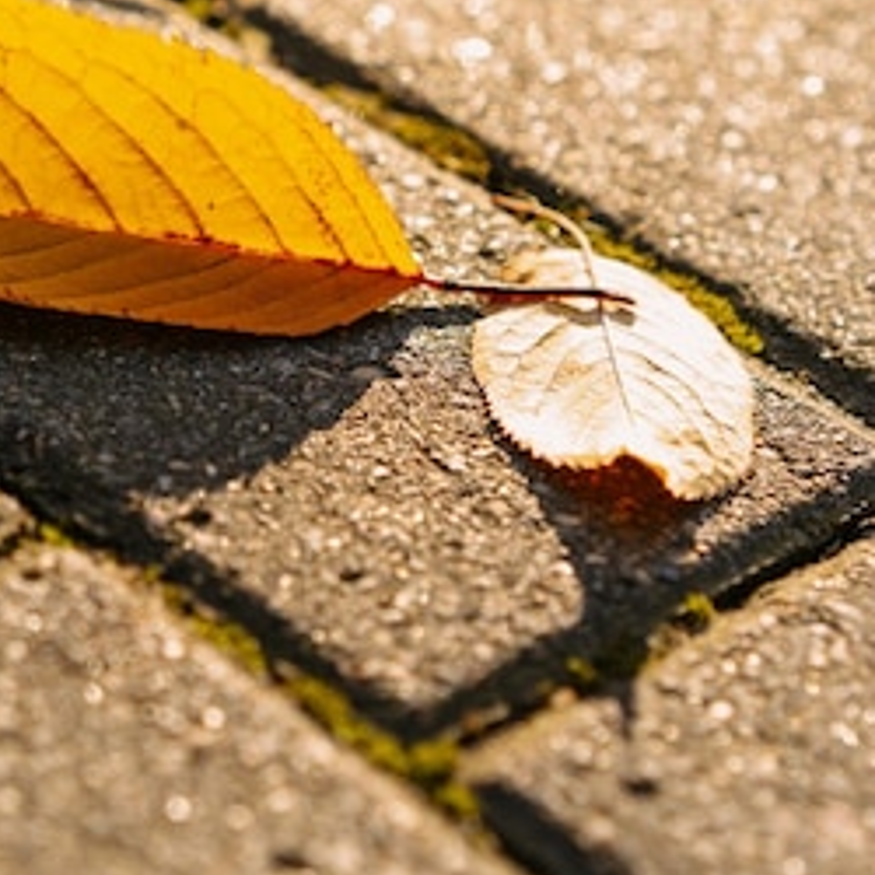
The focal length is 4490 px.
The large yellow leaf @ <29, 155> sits 46.9 cm from the camera.
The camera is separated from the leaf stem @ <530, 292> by 47.6 cm.
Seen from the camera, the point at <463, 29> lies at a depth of 53.4 cm.
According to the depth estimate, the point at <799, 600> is 44.3 cm from the camera.
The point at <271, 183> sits 47.0 cm from the camera.
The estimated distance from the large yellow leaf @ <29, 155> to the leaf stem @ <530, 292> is 5.5 cm.
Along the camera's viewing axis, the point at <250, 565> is 44.0 cm out.
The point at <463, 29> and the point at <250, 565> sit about 11.3 cm from each other.
